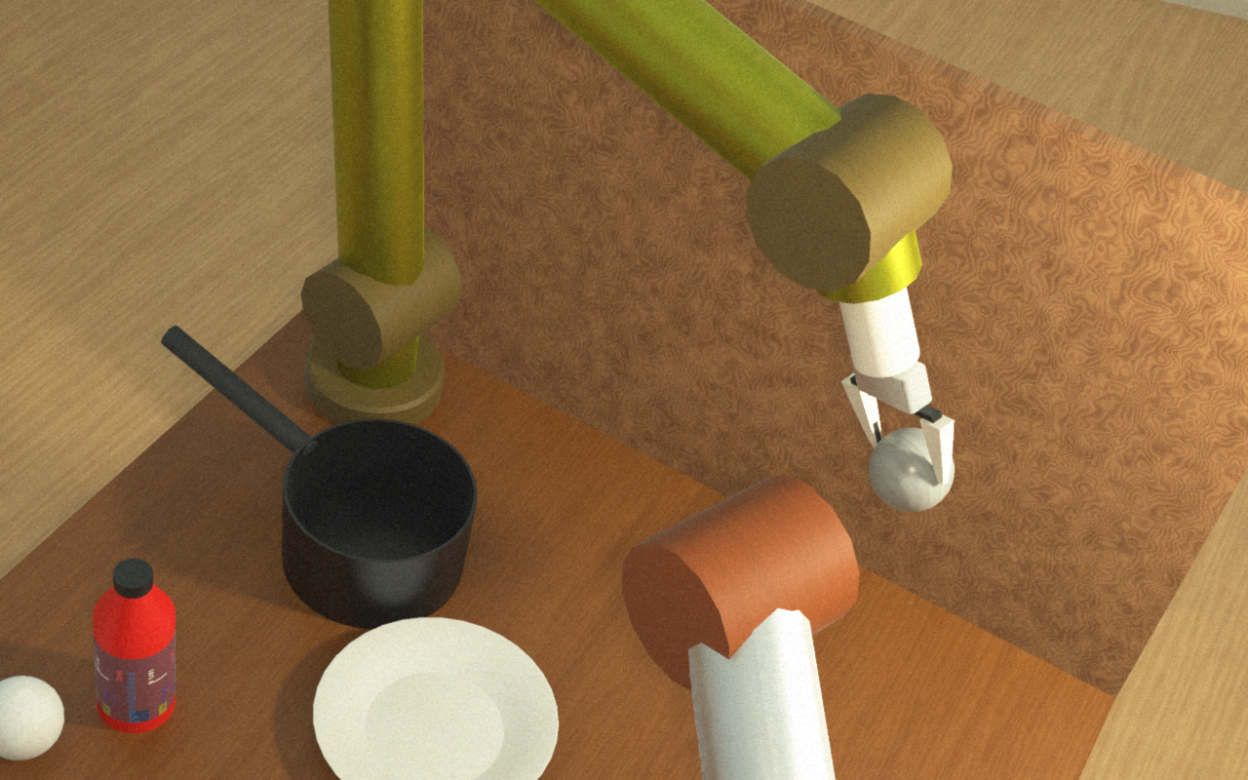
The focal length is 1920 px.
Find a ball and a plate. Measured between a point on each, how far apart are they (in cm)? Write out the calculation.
Ball: pixel (28, 718), depth ~ 150.6 cm
Plate: pixel (435, 706), depth ~ 164.4 cm
Gap in the image plane ~ 30.6 cm
Depth gap = 164.4 - 150.6 = 13.8 cm
Distance = sqrt(gap in the image plane**2 + depth gap**2) = sqrt(30.6**2 + 13.8**2) = 33.6 cm
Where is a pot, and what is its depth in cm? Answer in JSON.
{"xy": [360, 507], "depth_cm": 178.8}
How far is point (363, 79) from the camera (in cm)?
162.8
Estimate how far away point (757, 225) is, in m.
1.365
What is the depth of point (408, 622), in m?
1.677
